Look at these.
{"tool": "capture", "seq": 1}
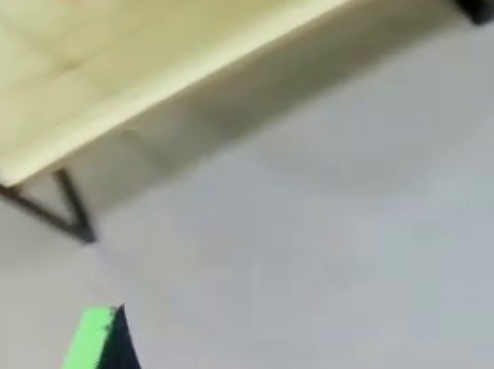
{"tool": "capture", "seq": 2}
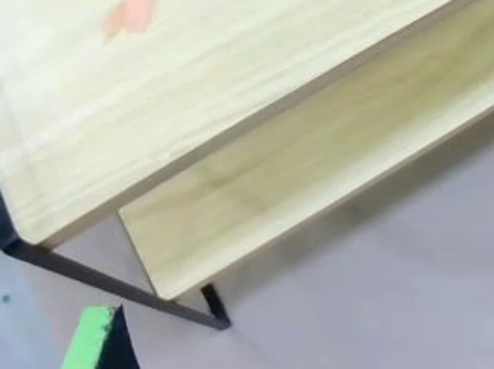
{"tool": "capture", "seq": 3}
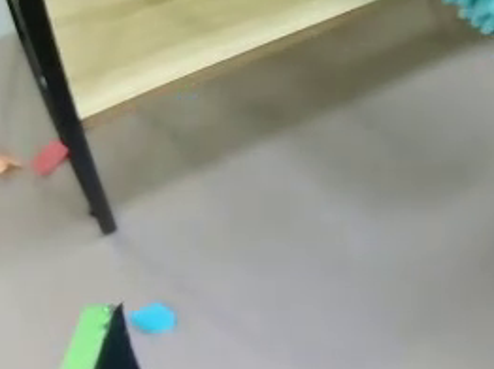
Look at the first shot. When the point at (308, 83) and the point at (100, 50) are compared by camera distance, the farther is the point at (308, 83).
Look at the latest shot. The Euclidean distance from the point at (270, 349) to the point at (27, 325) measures 7 inches.
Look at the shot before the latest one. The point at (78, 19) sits 13 inches from the camera.
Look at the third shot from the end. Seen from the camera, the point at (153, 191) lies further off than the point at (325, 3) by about 6 inches.
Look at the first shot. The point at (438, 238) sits 21 inches from the camera.
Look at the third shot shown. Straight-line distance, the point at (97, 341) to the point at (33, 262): 16 inches.
